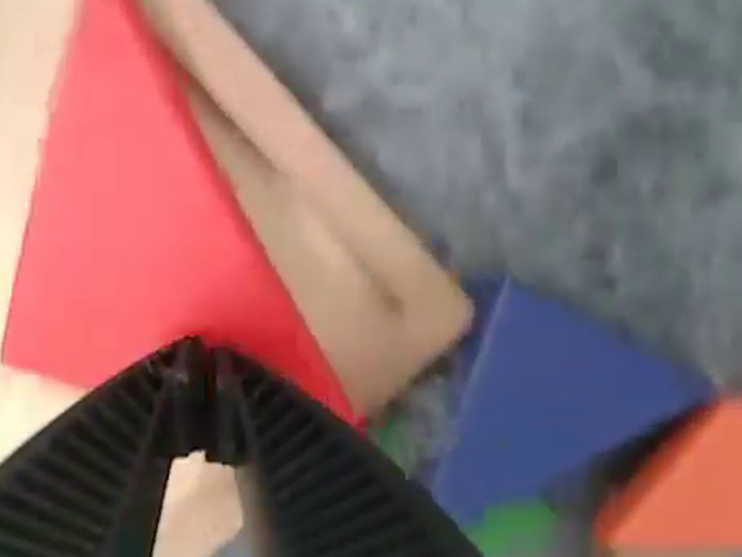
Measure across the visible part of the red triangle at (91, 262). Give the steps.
Actual span ≈ 4.3 cm
Opposite edges: (10, 305), (232, 191)
Span in pixels = √((232 − 10)² + (305 − 191)²) = 250 px
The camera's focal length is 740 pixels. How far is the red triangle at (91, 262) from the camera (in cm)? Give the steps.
Depth = focal length × actual span ÷ span in pixels = 740 × 4.3 ÷ 250 = 12.7 cm
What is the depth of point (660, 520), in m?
0.13
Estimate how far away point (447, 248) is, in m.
0.13
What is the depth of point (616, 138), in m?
0.13
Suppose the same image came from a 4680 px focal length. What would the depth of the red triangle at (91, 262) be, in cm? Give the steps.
Depth = focal length × actual span ÷ span in pixels = 4680 × 4.3 ÷ 250 = 80.5 cm
